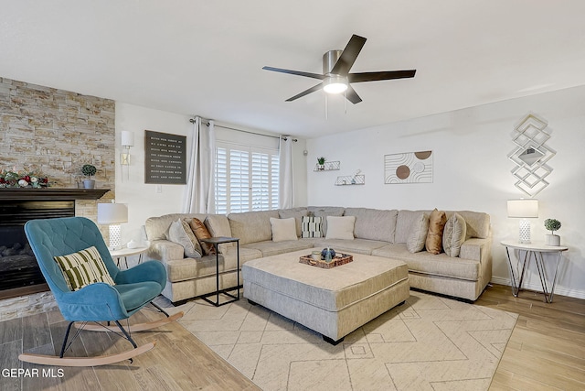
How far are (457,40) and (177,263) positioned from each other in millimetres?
3540

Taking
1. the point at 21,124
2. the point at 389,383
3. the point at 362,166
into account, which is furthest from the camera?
the point at 362,166

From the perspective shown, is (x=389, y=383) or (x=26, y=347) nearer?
(x=389, y=383)

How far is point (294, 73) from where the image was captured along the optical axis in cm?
248

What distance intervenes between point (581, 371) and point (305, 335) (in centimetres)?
201

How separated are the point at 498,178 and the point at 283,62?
3414mm

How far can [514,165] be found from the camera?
3.97m

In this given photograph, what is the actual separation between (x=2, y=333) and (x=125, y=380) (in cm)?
165

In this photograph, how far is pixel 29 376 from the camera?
2.02m

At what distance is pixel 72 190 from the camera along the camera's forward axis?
11.2 feet

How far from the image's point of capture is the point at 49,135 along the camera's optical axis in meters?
3.51

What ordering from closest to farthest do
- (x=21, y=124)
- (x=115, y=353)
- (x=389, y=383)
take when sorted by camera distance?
1. (x=389, y=383)
2. (x=115, y=353)
3. (x=21, y=124)

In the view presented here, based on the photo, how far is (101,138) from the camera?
3896 millimetres

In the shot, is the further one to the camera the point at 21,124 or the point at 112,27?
the point at 21,124

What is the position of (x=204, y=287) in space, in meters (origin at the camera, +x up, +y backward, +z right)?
(-1.12, -3.53, -1.07)

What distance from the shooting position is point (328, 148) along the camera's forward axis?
624 centimetres

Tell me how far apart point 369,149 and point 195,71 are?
139 inches

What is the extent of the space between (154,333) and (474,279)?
3.40 m

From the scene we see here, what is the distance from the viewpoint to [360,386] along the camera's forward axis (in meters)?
1.90

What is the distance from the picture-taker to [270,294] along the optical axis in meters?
2.96

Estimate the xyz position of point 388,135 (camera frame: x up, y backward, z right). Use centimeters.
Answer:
(110, -526, 173)

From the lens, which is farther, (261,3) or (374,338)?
(374,338)

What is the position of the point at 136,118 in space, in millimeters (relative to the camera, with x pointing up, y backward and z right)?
(1111, -4191, -2255)
